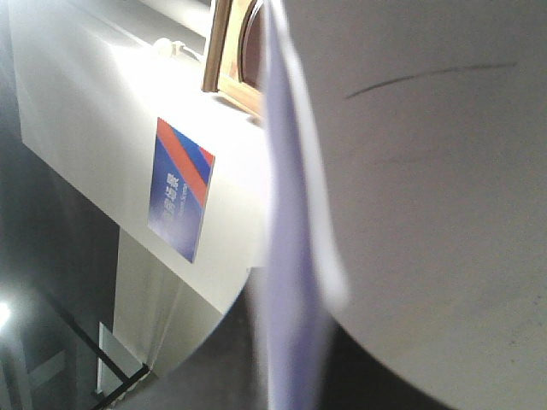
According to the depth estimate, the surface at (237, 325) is 0.085 m from the camera.
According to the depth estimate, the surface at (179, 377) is 0.067 m from the camera.
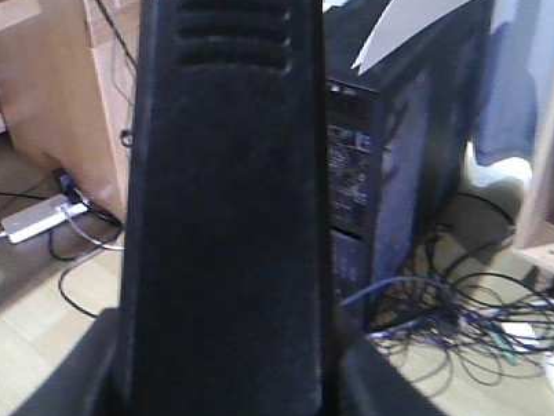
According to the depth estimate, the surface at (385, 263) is 1.421 m from the camera.
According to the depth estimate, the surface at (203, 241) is 0.101 m from the camera.
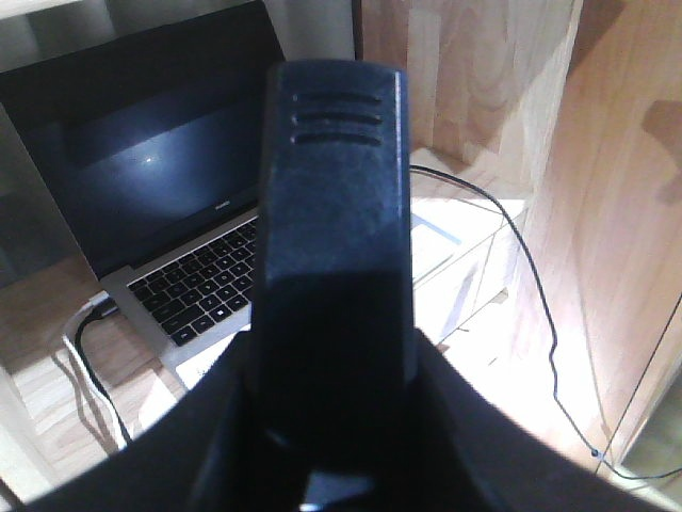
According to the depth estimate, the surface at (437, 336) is 0.638 m from the camera.
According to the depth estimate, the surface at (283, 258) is 0.089 m from the camera.
